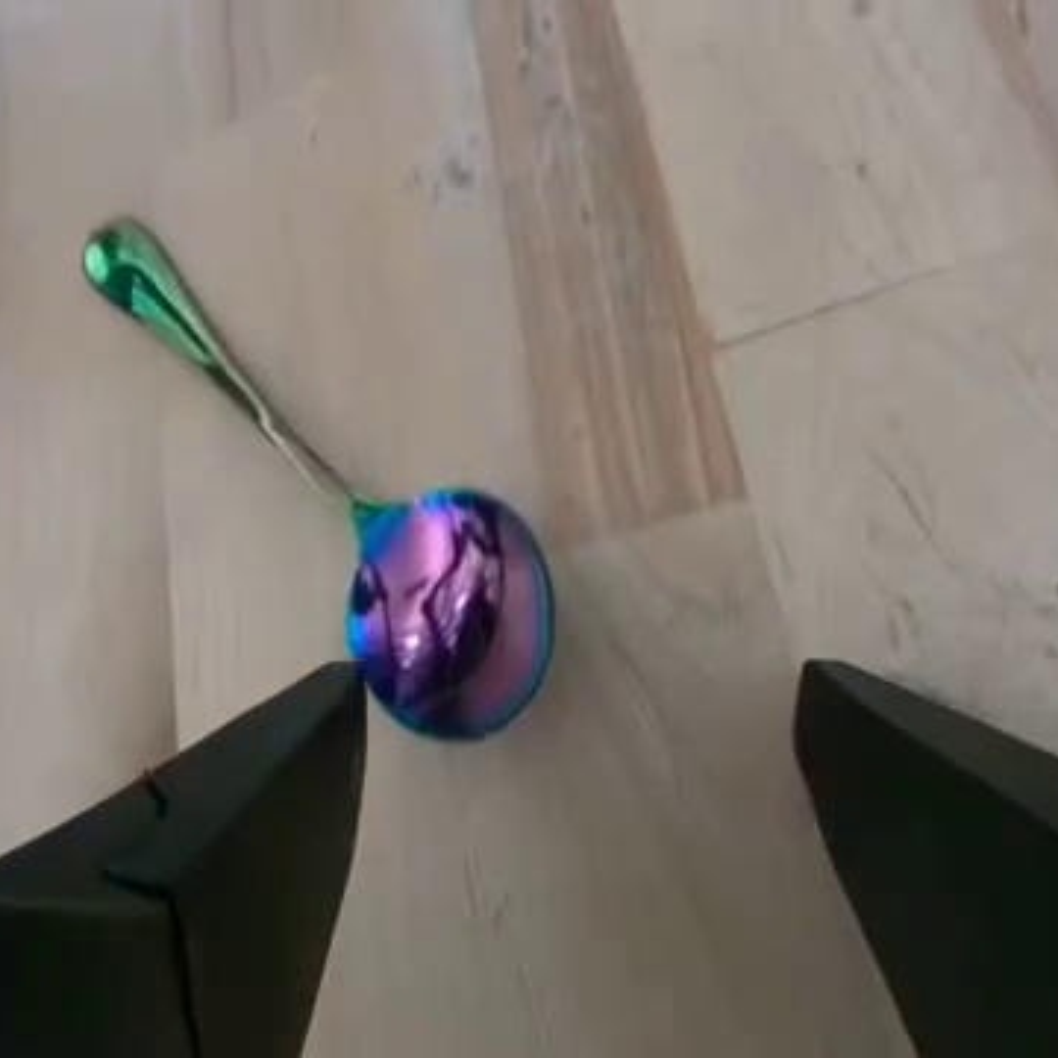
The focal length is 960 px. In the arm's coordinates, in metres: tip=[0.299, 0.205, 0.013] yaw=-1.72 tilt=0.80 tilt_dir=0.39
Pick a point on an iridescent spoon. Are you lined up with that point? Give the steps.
Iridescent spoon: pixel (448, 598)
Where the gripper would land if it went straight down: (614, 706)
Error right in the image ≈ -0.013 m
Error up in the image ≈ 0.011 m
Image right, in the arm's axes = (cos(yaw), sin(yaw)) = (cos(-1.72), sin(-1.72)) = (-0.149, -0.989)
Image up, in the arm's axes = (-sin(yaw), cos(yaw)) = (0.989, -0.149)
Move = error right · image right + error up · image up = -0.013 · (-0.149, -0.989) + 0.011 · (0.989, -0.149) = (0.013, 0.011) m
Target = tip + move = (0.299, 0.205) + (0.013, 0.011) = (0.312, 0.216) m
Distance to move = √(0.013² + 0.011²) = 0.017 m
Lined up (within 0.02 m)? 0.017 < 0.02, so yes
